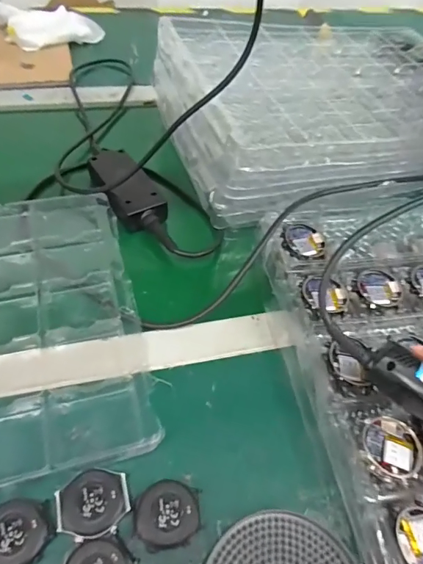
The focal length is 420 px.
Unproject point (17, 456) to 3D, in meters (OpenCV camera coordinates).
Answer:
(-0.152, 0.136, 0.327)

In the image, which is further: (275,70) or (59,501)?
(275,70)

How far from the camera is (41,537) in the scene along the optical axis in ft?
0.95

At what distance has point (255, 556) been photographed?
29.6 cm

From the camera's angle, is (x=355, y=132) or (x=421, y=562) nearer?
(x=421, y=562)

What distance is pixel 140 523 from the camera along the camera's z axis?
0.30 metres

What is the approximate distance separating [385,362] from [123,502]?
0.729 feet

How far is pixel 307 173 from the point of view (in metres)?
0.47

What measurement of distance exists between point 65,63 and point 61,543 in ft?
2.15

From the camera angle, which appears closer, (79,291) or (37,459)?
(37,459)

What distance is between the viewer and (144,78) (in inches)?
26.64

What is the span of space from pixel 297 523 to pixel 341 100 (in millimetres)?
465

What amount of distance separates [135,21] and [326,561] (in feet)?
2.94

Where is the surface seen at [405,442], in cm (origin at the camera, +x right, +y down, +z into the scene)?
(15.0, 12.4, 32.3)

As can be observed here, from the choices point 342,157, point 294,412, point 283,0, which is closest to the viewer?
point 294,412

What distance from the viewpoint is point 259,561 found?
0.29 metres

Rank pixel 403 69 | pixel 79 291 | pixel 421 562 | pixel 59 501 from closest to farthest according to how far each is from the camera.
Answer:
1. pixel 421 562
2. pixel 59 501
3. pixel 79 291
4. pixel 403 69

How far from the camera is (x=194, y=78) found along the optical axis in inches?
19.38

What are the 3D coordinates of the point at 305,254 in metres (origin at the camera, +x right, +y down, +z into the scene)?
(0.096, -0.028, 0.429)

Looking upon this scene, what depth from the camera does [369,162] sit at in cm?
48.9

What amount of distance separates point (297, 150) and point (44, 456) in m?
0.37

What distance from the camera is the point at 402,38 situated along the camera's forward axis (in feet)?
2.19

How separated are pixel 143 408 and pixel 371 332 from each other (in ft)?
0.71
